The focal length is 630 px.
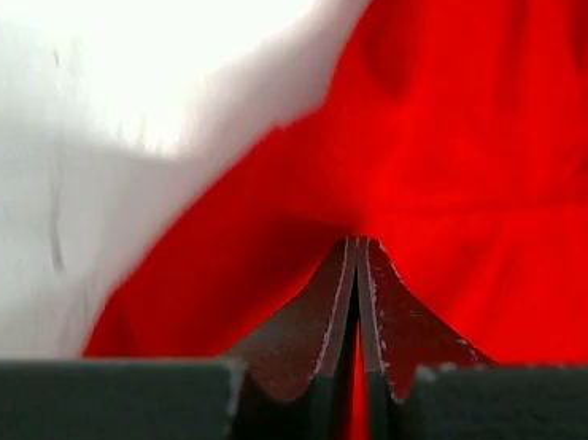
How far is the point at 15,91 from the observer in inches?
5.43

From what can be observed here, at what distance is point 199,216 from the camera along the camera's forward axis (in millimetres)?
160

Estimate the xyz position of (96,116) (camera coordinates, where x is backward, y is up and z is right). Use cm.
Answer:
(-14.7, 2.4, -4.5)

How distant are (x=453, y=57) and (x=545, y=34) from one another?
4.4cm

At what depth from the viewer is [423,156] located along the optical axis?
18.6 cm

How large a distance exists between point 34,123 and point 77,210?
0.022 m

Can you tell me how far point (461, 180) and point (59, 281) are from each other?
119 millimetres

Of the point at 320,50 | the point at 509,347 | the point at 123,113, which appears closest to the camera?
the point at 123,113

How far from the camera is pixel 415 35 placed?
0.178m

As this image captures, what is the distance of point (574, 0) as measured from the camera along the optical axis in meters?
0.209

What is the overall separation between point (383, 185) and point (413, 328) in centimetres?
9.3

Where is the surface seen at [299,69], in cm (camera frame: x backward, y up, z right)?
(-16.9, 4.1, 0.2)

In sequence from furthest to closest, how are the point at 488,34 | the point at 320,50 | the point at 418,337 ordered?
the point at 488,34 → the point at 320,50 → the point at 418,337

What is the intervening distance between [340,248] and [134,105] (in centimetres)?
6.0

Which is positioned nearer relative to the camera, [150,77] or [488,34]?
[150,77]

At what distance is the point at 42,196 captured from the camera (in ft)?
0.473

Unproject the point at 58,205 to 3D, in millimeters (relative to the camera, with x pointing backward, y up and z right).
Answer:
(-146, 3, -53)

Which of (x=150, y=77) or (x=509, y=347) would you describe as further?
(x=509, y=347)

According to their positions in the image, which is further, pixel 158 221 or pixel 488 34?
pixel 488 34

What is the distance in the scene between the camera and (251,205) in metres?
0.163

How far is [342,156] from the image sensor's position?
0.556ft

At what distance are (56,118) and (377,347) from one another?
3.76 inches

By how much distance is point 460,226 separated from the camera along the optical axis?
20.0 centimetres
